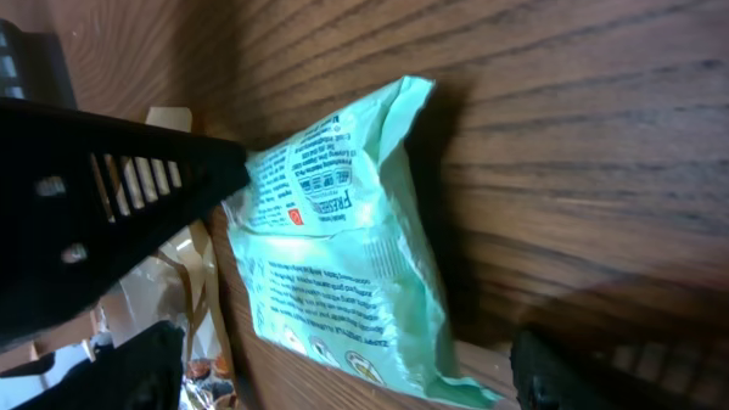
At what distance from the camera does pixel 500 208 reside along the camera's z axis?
0.093 metres

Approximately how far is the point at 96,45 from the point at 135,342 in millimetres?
336

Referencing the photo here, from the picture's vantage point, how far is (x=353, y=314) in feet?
0.332

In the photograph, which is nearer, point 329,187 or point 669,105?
point 669,105

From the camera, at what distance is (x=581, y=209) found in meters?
0.080

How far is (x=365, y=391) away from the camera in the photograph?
0.154 meters

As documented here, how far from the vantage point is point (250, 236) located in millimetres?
145

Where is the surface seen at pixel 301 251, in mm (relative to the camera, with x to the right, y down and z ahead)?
(-18, 13, 114)

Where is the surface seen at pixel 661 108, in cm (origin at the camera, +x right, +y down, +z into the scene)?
(5.0, -1.6, 6.6)

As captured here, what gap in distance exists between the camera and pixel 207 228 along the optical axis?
0.766 feet

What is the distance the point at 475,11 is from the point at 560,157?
0.119 ft

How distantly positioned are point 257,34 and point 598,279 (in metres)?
0.136

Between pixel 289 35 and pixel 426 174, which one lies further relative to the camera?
pixel 289 35

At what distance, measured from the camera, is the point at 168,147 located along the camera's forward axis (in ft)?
0.434

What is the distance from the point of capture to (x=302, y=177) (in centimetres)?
10.4

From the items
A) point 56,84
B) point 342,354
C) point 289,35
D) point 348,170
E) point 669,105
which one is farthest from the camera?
point 56,84

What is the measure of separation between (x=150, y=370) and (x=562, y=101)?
0.329 feet

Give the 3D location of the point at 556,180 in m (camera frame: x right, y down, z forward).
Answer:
(0.040, -0.005, 0.082)

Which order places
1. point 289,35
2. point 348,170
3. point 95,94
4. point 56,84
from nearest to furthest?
point 348,170 → point 289,35 → point 95,94 → point 56,84

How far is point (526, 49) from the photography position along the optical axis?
3.13 inches

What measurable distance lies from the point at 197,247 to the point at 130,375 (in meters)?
0.160

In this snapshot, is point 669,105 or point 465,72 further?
point 465,72

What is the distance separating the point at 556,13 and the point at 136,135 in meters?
0.121
